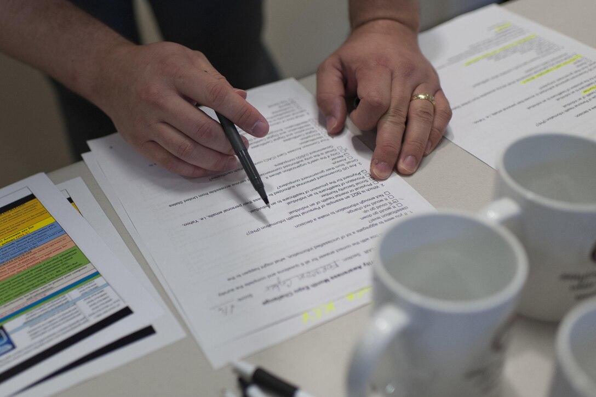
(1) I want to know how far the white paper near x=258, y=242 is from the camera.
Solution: Estimated at 60.5 centimetres.
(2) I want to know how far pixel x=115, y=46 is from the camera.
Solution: Estimated at 71.9 centimetres.
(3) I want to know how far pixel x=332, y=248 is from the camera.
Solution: Estimated at 59.4 centimetres.
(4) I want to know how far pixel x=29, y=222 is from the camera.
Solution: Estimated at 64.2 centimetres.
